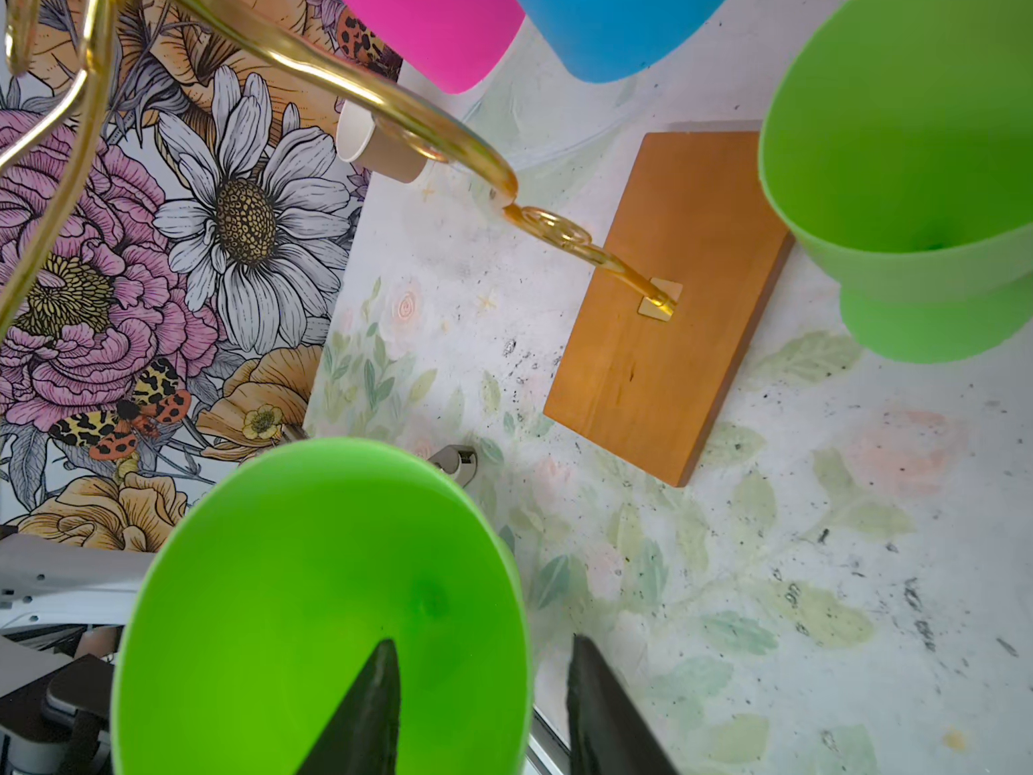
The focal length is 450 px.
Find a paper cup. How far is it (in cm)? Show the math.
Pixel: (368, 145)
Opposite edges: (337, 126), (422, 169)
Span in the image = sqrt((422 - 337)^2 + (169 - 126)^2) = 95 px
True span: about 11.0 cm
Distance from the camera = focal length * true span / span in the image = 450 * 11.0 / 95 = 52.1 cm
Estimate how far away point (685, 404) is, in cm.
29.3
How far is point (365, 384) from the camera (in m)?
0.604
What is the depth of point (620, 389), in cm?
32.6
